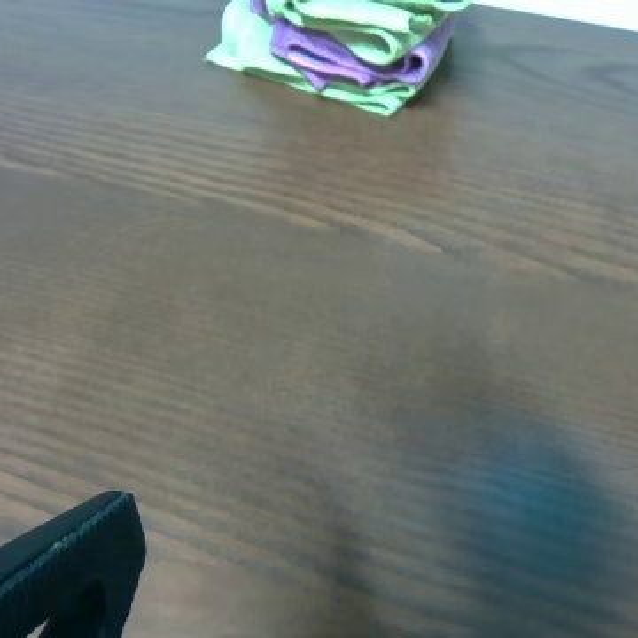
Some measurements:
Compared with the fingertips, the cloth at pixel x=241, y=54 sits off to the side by 116 millimetres left.
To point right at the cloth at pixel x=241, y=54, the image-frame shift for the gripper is up.
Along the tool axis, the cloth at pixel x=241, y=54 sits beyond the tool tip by 389 millimetres.
